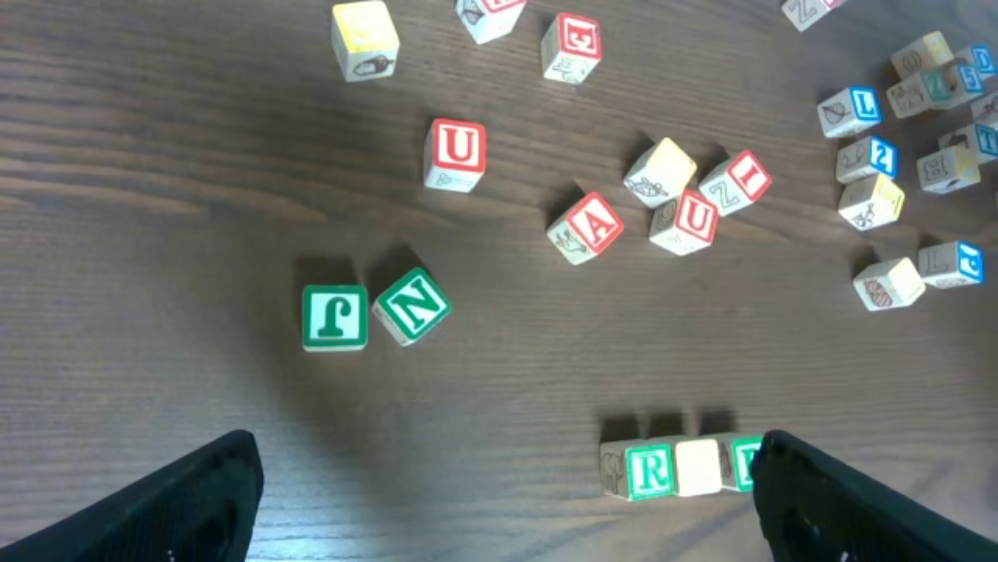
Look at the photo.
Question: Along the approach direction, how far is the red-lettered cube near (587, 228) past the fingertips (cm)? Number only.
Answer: 21.4

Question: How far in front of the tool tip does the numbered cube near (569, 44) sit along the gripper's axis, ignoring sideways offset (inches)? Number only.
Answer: 11.4

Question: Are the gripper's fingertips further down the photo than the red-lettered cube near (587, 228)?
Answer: Yes.

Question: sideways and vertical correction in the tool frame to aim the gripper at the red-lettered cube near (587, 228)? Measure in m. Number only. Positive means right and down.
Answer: (0.050, 0.032)

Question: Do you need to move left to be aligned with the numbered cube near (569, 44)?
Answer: No.

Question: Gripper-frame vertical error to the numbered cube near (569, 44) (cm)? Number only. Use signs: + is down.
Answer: -6.6

